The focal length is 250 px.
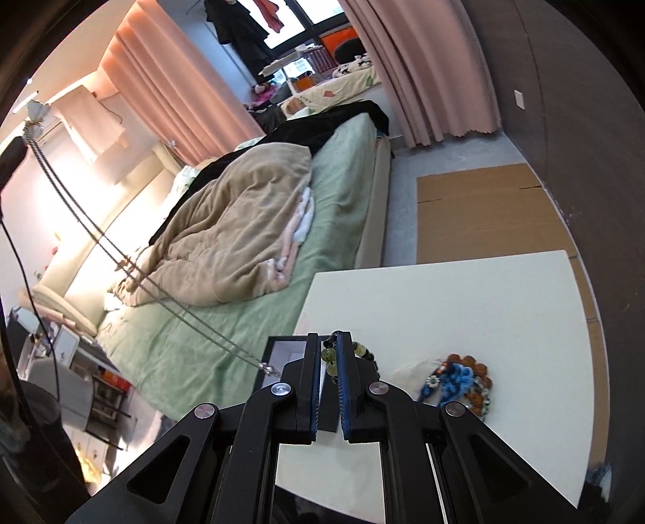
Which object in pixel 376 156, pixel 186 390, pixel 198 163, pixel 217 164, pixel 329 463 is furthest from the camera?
pixel 198 163

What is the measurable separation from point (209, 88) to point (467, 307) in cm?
210.7

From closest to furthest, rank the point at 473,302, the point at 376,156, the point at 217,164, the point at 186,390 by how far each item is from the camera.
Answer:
the point at 473,302
the point at 186,390
the point at 217,164
the point at 376,156

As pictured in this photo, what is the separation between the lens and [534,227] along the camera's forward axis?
722 millimetres

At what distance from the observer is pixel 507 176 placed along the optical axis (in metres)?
0.941

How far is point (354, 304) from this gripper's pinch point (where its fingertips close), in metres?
0.261

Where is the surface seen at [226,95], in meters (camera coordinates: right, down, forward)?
(-0.758, -1.383, 1.408)

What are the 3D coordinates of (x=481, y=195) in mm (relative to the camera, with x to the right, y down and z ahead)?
(734, -388, 966)

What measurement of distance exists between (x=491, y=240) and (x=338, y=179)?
0.633m

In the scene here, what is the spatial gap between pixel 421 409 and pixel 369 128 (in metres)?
1.231

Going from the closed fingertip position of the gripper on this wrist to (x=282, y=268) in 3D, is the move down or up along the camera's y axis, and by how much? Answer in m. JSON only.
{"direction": "up", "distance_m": 0.056}

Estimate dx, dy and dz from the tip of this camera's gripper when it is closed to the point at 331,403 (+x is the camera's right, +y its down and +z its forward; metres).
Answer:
(0.005, 0.113, 0.139)

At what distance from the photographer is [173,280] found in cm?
69.0

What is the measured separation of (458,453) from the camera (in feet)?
0.152

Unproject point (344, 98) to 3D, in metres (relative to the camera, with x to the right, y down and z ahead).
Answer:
(0.119, -1.203, 1.353)

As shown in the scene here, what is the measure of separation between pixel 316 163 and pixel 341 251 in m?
0.442

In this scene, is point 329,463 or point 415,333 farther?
point 415,333

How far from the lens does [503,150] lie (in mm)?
1059

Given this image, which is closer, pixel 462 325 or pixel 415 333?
pixel 462 325

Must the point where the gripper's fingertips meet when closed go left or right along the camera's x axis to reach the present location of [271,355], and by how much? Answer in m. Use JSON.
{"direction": "left", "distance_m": 0.079}

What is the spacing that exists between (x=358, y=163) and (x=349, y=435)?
895 mm

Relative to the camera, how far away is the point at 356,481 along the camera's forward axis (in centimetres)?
21.5

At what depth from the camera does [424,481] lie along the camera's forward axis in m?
0.039

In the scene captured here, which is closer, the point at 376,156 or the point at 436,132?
the point at 376,156

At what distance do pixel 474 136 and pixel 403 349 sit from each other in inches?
66.48

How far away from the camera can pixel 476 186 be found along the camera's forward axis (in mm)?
1014

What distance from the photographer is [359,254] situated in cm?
71.8
